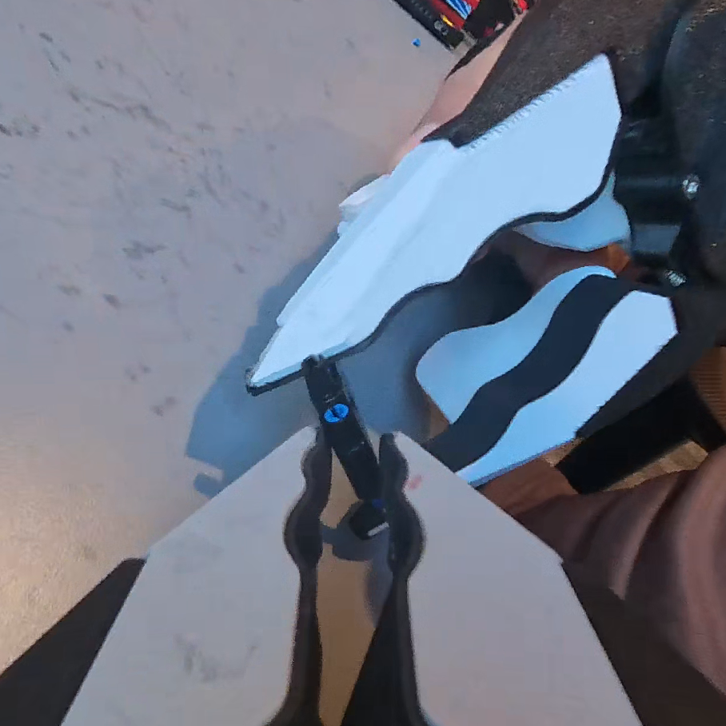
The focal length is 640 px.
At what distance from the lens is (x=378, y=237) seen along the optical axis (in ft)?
0.466

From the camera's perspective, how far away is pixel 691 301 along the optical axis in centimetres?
18.2

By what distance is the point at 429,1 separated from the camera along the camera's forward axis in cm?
40.2

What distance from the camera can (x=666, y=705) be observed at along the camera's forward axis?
0.067 m

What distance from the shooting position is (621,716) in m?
0.065

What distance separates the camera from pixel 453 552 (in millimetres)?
92

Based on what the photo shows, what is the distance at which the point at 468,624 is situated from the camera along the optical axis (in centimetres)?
7.9

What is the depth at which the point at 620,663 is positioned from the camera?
0.072m

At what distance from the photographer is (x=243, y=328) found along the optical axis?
0.185m
